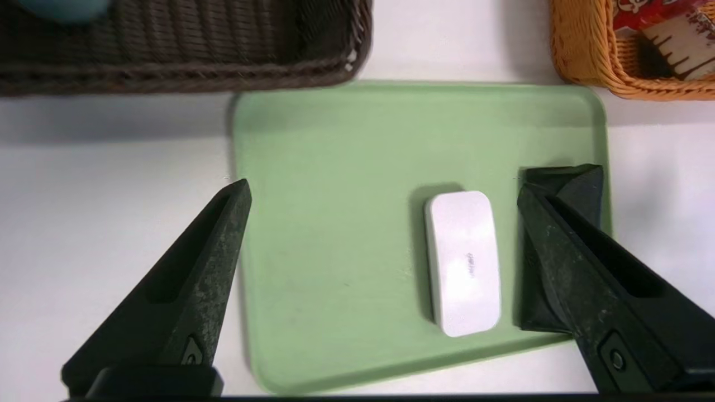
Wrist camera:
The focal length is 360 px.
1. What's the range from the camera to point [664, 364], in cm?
6.4 cm
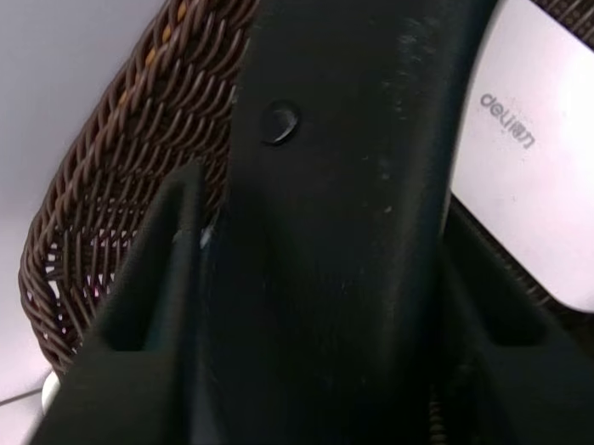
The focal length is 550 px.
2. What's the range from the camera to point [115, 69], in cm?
20.2 cm
